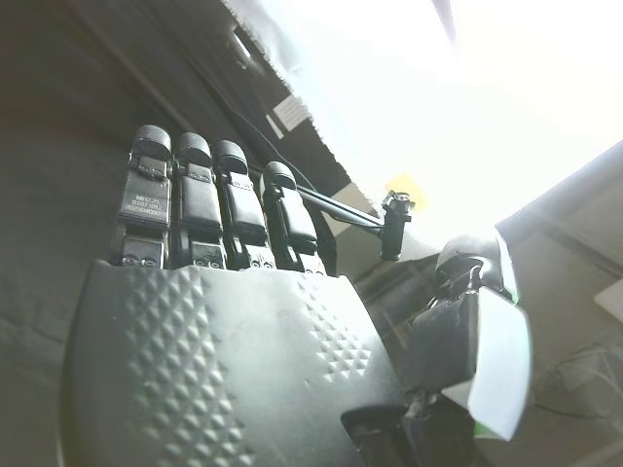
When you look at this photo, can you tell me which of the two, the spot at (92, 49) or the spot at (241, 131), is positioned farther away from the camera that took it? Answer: spot at (241, 131)
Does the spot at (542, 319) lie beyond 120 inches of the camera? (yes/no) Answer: No.
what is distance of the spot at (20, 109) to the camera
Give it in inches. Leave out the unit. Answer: 17
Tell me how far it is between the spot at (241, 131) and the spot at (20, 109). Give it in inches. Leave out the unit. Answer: 18
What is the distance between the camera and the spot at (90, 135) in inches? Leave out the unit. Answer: 20
